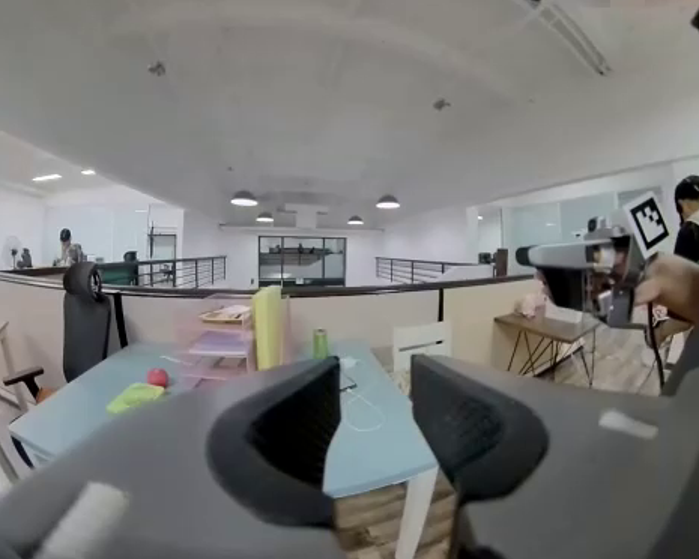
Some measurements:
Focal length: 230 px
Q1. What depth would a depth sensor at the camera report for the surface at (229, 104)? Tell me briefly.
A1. Somewhere near 2.66 m.

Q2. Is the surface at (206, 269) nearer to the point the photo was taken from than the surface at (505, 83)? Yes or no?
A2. No.

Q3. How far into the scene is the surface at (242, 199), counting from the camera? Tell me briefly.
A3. 3.96 m.

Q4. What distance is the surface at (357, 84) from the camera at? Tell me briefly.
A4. 2.42 m.

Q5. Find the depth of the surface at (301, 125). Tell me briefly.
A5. Somewhere near 3.37 m.

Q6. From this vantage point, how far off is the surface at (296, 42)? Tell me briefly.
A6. Looks like 1.71 m.

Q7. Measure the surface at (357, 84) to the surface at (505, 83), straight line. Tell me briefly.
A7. They're about 2.11 m apart.

